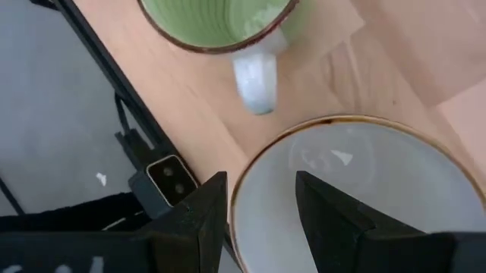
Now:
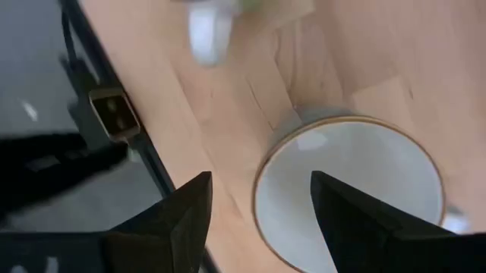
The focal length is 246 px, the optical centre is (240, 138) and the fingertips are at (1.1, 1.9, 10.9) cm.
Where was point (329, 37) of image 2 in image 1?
[390, 48]
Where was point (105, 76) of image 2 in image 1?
[158, 141]
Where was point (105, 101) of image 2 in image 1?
[161, 168]
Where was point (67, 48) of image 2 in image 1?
[121, 123]
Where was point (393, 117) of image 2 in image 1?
out of view
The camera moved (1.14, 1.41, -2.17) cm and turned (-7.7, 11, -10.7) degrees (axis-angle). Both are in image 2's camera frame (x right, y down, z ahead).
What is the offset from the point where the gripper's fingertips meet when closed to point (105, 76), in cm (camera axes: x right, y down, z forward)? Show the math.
Match in image 1: (158, 141)
Lens distortion: small
With the camera's turn undone = (158, 141) rotated by (7.7, -11, 10.7) degrees = (104, 85)
Parallax in y = 85 - 76 = 9 px, too small to triangulate
Depth ≈ 24.3 cm
Right of the camera = (x - centre x) * depth / focal length = (105 - 240) * 24.3 / 246 = -13.3 cm
Down from the camera = (y - centre y) * depth / focal length = (76 - 138) * 24.3 / 246 = -6.1 cm
From the fingertips = (right, down, depth) - fingertips = (-13.3, -6.1, 24.3) - (1.1, 1.9, 10.9) = (-14.4, -8.0, 13.4) cm
Would closing now pinch that exact spot? no
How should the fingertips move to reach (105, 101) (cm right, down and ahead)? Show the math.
Match in image 1: (161, 168)
Lens distortion: small
With the camera's turn undone = (161, 168) rotated by (7.7, -11, 10.7) degrees = (104, 115)
Parallax in y = 115 - 101 = 14 px
Pixels from centre = 115 - 138 = -23 px
Depth = (focal length * move down - pixels from centre * move ahead) / parallax = (246 * 1.41 - (-23) * (-2.17)) / 14 = (346.86 - 49.91) / 14 = 296.95 / 14 = 21.2 cm
Right of the camera = (x - centre x) * depth / focal length = (105 - 240) * 21.2 / 246 = -11.6 cm
Down from the camera = (y - centre y) * depth / focal length = (101 - 138) * 21.2 / 246 = -3.2 cm
From the fingertips = (right, down, depth) - fingertips = (-11.6, -3.2, 21.2) - (1.1, 1.9, 10.9) = (-12.7, -5.1, 10.3) cm
Would closing now pinch that exact spot? no
